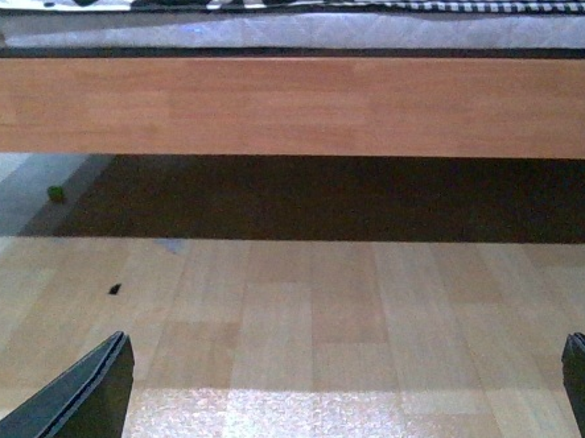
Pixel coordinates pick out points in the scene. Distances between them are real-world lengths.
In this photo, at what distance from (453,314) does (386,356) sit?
0.17 m

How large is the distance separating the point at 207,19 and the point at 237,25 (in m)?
0.05

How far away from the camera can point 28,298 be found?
0.97 m

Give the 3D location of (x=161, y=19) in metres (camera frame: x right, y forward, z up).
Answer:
(-0.211, 0.858, 0.322)

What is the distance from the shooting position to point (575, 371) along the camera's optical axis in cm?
9.4

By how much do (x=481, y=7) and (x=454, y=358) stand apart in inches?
22.18

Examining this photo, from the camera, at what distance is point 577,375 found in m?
0.09

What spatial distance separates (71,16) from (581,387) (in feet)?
3.12

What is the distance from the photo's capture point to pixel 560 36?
2.783ft

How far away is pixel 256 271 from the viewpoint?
1040mm

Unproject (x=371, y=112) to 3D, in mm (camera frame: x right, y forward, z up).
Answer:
(129, 861, 173)

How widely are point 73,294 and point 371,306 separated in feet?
1.82

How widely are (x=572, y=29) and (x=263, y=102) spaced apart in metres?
0.51

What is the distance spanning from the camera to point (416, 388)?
775 mm

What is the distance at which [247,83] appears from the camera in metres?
0.85

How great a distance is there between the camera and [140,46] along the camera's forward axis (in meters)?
0.88

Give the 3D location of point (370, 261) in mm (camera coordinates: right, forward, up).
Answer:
(158, 1061, -87)

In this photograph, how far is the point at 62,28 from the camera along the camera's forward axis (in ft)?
2.88
